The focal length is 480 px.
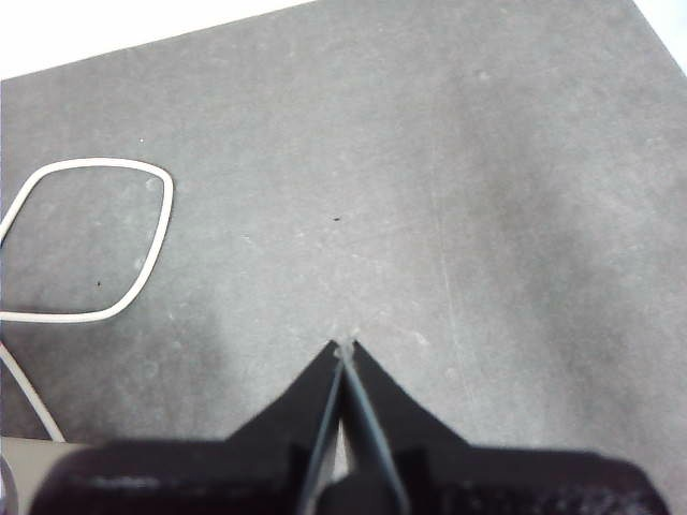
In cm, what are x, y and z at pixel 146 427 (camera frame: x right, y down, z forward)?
(-16.4, 13.7, 38.9)

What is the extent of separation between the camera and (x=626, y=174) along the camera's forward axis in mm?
444

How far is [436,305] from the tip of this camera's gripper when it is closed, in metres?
0.287

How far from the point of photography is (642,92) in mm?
476

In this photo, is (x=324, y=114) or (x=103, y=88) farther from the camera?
(x=103, y=88)

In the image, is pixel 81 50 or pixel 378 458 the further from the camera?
pixel 81 50

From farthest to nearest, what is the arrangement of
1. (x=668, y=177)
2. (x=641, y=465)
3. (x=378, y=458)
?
(x=668, y=177) → (x=641, y=465) → (x=378, y=458)

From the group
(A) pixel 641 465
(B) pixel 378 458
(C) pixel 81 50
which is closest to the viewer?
(B) pixel 378 458

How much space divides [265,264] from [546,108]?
312 mm

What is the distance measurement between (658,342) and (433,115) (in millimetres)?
284

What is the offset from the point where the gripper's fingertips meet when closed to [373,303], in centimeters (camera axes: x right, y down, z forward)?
(1.8, 1.5, 28.2)

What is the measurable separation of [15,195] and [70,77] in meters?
0.152

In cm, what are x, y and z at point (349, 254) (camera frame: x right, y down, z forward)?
(-0.2, -0.1, 43.5)

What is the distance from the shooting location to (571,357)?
0.386m

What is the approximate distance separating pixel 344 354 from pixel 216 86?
47.6cm

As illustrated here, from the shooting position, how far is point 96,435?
390 mm

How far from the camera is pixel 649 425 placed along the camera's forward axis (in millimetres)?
363

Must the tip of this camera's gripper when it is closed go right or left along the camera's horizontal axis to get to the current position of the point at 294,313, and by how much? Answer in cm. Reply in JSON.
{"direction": "left", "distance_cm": 4.9}

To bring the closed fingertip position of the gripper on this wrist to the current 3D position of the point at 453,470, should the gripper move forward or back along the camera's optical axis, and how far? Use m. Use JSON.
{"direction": "back", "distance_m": 0.078}

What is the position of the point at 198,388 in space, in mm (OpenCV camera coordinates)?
(-126, 109, 398)

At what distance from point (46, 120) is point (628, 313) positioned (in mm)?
598

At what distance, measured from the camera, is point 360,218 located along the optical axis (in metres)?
0.448

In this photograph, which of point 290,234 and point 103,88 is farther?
point 103,88

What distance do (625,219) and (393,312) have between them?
8.68 inches

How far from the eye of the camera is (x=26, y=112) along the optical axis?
0.529m

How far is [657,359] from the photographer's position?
15.00 inches

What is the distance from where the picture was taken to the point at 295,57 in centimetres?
53.0
